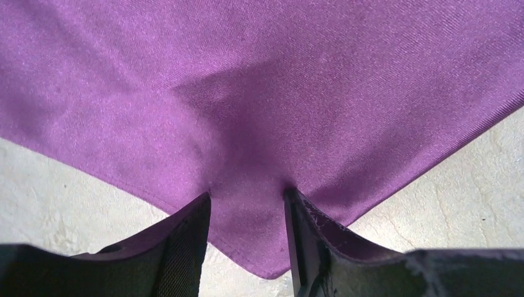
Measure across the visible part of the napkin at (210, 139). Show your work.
Actual size: about 23.1 cm
Opposite edges: (7, 139), (473, 139)
Size in the image = 473 - 7 = 466 px
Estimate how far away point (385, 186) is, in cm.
14.1
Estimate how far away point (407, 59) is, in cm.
10.0
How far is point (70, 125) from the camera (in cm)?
13.0
